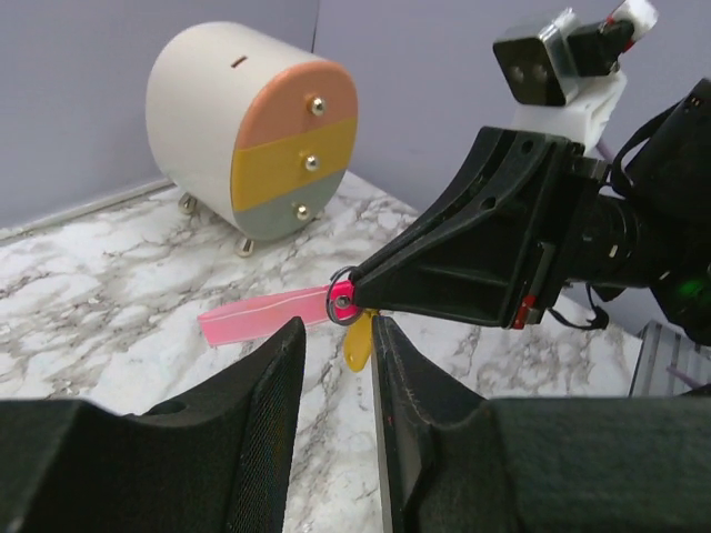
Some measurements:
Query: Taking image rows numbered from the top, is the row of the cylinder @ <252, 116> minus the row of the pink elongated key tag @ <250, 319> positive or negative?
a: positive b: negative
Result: b
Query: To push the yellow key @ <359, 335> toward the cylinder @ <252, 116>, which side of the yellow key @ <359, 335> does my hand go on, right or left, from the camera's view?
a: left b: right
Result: b
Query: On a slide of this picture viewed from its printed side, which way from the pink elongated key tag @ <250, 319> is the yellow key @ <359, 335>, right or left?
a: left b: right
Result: b
